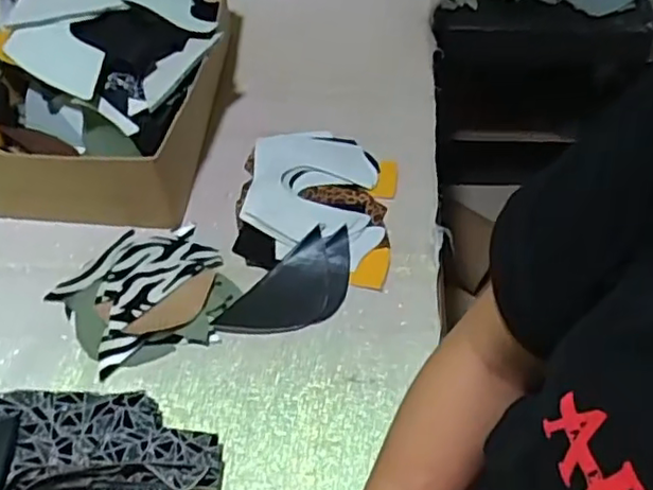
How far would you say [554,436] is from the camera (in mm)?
240

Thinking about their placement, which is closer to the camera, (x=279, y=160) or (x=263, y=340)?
(x=263, y=340)

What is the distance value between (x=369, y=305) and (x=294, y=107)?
0.291 metres

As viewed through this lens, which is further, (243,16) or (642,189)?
(243,16)

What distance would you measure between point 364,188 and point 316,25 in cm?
26.5

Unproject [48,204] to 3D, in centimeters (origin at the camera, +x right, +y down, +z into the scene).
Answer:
(-27.5, -4.1, 68.3)

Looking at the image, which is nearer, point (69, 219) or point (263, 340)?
point (263, 340)

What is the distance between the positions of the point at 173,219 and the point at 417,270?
0.256 m

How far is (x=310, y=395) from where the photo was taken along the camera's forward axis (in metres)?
0.603

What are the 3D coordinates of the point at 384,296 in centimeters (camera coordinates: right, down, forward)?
(5.8, 5.0, 65.2)

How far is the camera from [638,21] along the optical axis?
100.8 centimetres

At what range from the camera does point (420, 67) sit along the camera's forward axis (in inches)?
34.19

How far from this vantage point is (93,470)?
532mm

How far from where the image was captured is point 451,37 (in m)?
1.032

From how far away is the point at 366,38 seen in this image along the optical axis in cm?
86.2

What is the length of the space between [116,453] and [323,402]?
17.3cm

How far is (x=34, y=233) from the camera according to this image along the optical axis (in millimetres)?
712

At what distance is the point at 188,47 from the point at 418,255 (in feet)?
1.059

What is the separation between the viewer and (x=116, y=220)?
70.3 centimetres

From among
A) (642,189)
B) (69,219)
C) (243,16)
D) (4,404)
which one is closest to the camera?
(642,189)

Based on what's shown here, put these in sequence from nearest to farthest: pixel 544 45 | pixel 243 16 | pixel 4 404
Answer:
1. pixel 4 404
2. pixel 243 16
3. pixel 544 45

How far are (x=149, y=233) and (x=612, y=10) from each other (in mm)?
810

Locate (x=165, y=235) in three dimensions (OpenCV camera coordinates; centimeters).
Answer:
(-16.2, -1.0, 69.0)
